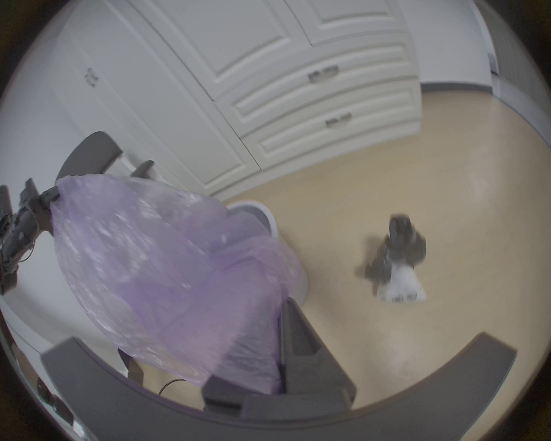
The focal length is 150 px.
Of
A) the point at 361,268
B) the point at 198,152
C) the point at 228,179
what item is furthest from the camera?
the point at 228,179

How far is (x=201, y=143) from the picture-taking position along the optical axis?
584mm

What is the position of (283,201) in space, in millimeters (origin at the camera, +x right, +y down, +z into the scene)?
(35, -82, 617)

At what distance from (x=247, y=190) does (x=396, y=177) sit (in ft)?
2.30

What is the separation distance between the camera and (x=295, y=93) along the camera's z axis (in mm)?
422

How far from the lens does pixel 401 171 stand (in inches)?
16.37

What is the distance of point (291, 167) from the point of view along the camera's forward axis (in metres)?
0.69

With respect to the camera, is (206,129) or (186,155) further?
(186,155)

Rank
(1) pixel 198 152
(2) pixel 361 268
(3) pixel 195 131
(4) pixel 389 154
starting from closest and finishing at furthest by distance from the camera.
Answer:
(2) pixel 361 268
(4) pixel 389 154
(3) pixel 195 131
(1) pixel 198 152

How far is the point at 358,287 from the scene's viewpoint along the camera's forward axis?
0.31 m

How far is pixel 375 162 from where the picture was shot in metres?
0.50

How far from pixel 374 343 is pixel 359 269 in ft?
0.59

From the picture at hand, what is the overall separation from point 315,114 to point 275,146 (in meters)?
0.21

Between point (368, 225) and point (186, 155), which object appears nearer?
point (368, 225)

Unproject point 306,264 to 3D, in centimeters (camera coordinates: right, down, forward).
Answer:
(9.0, 12.3, 41.2)

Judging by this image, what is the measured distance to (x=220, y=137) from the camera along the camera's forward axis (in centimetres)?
56.3

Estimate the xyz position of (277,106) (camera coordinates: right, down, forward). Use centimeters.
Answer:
(0.6, -41.9, 46.5)

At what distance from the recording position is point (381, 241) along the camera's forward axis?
34.1 centimetres

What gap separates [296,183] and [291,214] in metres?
0.18

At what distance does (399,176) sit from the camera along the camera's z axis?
0.41 meters

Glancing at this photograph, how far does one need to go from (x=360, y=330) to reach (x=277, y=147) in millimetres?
682

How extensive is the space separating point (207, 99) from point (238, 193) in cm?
50.2

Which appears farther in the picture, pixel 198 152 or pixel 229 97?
pixel 198 152
